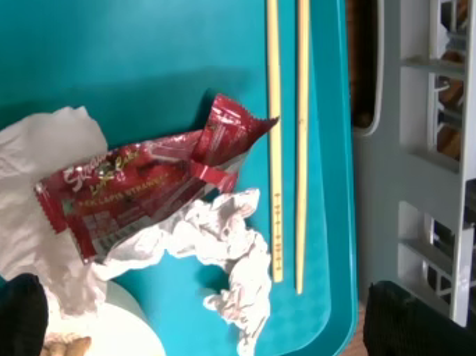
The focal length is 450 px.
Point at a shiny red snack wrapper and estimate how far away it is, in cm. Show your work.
Pixel: (114, 193)
Edge pixels: (53, 227), (270, 119)
Apparent size = sqrt((270 - 53)^2 + (227 - 119)^2) = 242 px
True size: about 13.2 cm
Depth = focal length * true size / apparent size = 450 * 13.2 / 242 = 24.5 cm
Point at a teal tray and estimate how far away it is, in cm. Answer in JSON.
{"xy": [0, 3], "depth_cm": 24.4}
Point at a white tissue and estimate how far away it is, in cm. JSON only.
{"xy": [43, 143], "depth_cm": 25.7}
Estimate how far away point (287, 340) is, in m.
0.36
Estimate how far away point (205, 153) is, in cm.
27.0
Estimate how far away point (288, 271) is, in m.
0.34
